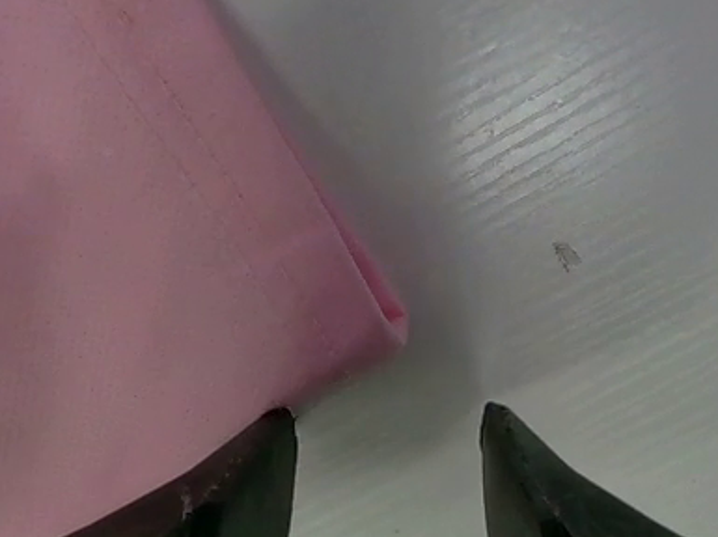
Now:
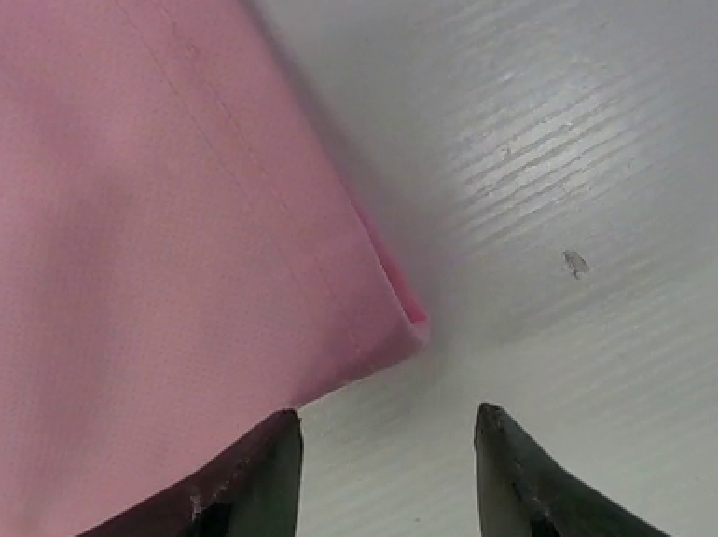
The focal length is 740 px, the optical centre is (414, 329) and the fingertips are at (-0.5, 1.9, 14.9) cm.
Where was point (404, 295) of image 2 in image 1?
[380, 291]
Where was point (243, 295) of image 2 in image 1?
[198, 295]
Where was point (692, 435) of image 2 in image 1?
[692, 436]
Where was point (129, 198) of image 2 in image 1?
[60, 190]
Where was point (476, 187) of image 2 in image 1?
[457, 172]
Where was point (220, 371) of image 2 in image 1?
[177, 379]
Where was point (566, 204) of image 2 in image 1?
[555, 190]
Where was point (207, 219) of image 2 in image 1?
[153, 212]
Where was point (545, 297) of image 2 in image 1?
[534, 292]
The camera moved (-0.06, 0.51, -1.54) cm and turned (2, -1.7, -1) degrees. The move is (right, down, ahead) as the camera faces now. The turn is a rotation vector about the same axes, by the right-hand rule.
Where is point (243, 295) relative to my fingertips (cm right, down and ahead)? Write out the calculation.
In image 1: (198, 295)
Lens distortion: small
Corrected for the turn = (198, 295) rotated by (-2, 1.7, 1) degrees = (222, 317)
Parallax in y = 317 − 295 = 22 px
Pixels from centre = 317 − 329 = -12 px
Depth = (focal length × move down − pixels from centre × move ahead) ÷ parallax = (740 × 0.51 − (-12) × (-1.54)) ÷ 22 = (377.4 − 18.48) ÷ 22 = 358.92 ÷ 22 = 16.3 cm
Right of the camera = (x − centre x) × depth ÷ focal length = (243 − 414) × 16.3 ÷ 740 = -3.8 cm
Down from the camera = (y − centre y) × depth ÷ focal length = (295 − 329) × 16.3 ÷ 740 = -0.7 cm
Offset = (right, down, depth) − fingertips = (-3.8, -0.7, 16.3) − (-0.5, 1.9, 14.9) = (-3.3, -2.6, 1.4) cm
Between the fingers? no
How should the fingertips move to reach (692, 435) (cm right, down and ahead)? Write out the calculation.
In image 1: (692, 436)
Lens distortion: small
Corrected for the turn = (692, 436) rotated by (-2, 1.7, 1) degrees = (717, 469)
Parallax in y = 469 − 435 = 34 px
Pixels from centre = 469 − 329 = 140 px
Depth = (focal length × move down − pixels from centre × move ahead) ÷ parallax = (740 × 0.51 − 140 × (-1.54)) ÷ 34 = (377.4 − (-215.6)) ÷ 34 = 593 ÷ 34 = 17.4 cm
Right of the camera = (x − centre x) × depth ÷ focal length = (692 − 414) × 17.4 ÷ 740 = 6.5 cm
Down from the camera = (y − centre y) × depth ÷ focal length = (435 − 329) × 17.4 ÷ 740 = 2.5 cm
Offset = (right, down, depth) − fingertips = (6.5, 2.5, 17.4) − (-0.5, 1.9, 14.9) = (7.0, 0.6, 2.5) cm
Between the fingers? no
